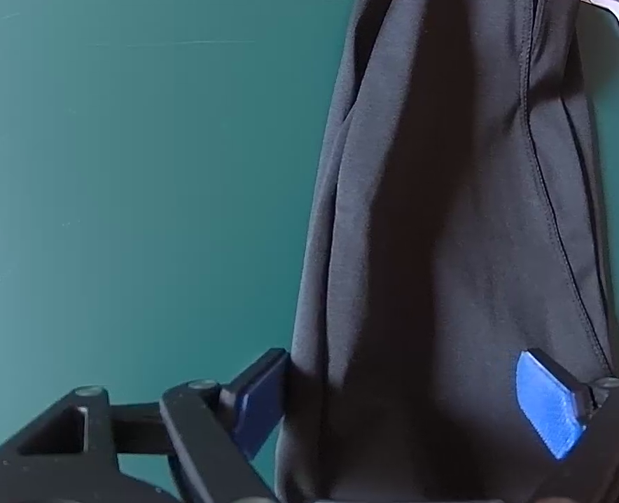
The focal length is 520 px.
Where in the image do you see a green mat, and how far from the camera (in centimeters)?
[85, 167], 16.8 centimeters

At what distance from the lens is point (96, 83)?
0.573ft

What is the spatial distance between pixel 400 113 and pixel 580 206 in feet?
0.311

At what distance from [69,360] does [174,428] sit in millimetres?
87

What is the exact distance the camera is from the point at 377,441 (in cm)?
16.1

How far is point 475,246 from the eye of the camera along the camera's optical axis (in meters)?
0.191

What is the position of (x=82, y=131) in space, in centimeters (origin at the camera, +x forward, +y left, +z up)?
(17.0, 8.2, 4.1)

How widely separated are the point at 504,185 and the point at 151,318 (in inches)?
5.71

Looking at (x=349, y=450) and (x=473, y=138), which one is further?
(x=473, y=138)

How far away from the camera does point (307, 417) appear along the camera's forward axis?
0.500 feet

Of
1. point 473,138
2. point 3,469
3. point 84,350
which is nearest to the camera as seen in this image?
point 3,469

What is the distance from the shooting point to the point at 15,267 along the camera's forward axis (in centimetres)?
15.5

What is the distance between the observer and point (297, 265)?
178mm

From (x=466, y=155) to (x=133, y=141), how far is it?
0.128 m

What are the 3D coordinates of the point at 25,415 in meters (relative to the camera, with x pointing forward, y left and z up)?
(0.145, 0.094, -0.052)

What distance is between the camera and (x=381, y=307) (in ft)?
0.569

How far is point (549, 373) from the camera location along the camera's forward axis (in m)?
0.110

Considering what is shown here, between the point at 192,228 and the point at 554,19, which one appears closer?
the point at 192,228
